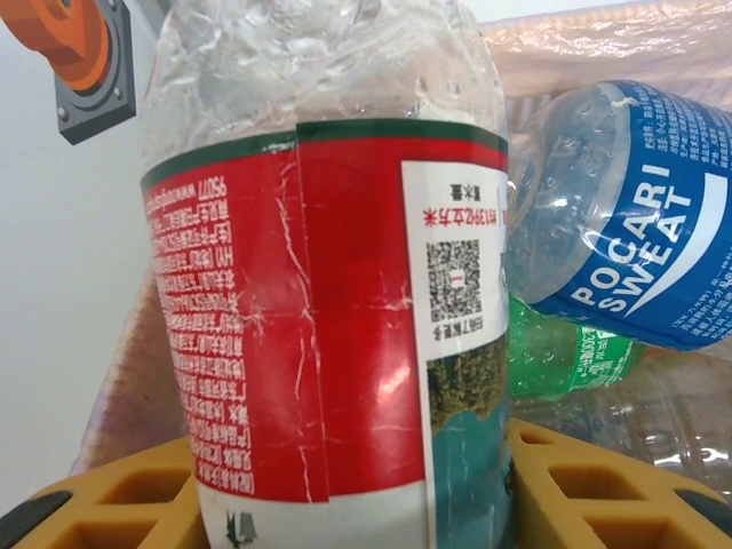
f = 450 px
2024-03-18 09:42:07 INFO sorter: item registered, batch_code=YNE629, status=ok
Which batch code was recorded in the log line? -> YNE629
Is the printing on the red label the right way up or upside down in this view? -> Upside down
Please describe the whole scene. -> A bottle with a red label is held up close between yellow gripper fingers. Behind it are more plastic bottles, including one with a blue label and a green one, in what looks like a lined container. A pale surface and an orange and grey part can be seen on the left.
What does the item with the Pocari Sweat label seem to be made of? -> It seems to be made of clear plastic.
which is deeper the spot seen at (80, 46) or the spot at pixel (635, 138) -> the spot seen at (80, 46)
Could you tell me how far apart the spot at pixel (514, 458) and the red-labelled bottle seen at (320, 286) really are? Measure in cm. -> approx. 4.6cm
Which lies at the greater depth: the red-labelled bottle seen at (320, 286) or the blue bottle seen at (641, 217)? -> the blue bottle
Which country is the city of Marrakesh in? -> Marrakesh is in Morocco.
